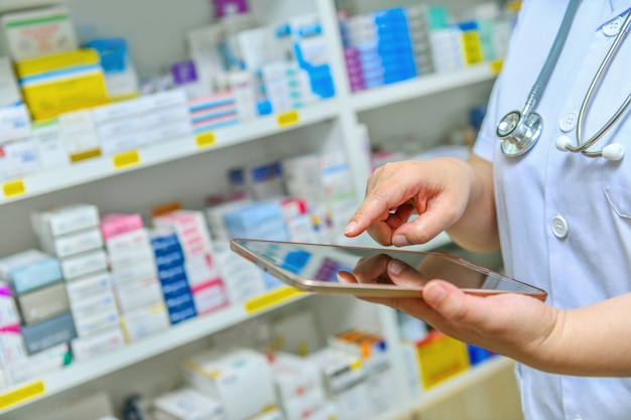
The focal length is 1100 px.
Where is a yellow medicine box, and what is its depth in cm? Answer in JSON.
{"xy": [61, 83], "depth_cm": 141.6}
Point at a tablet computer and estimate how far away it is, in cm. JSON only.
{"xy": [372, 269], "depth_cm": 92.3}
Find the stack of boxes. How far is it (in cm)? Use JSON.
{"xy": [84, 275], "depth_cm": 138.5}
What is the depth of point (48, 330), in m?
1.368
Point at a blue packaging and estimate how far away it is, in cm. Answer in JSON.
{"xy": [48, 333], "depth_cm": 136.9}
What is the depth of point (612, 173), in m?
0.922
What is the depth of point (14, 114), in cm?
134.7
